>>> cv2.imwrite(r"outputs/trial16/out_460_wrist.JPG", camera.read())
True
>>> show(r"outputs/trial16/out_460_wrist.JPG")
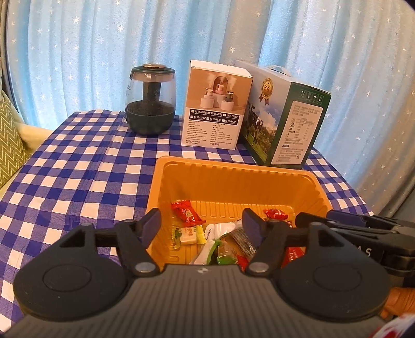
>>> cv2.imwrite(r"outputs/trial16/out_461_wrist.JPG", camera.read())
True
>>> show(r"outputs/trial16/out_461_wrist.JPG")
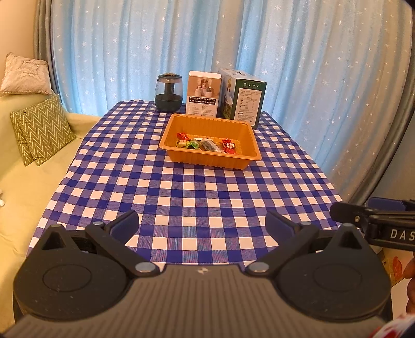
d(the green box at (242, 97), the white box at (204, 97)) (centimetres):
16.3
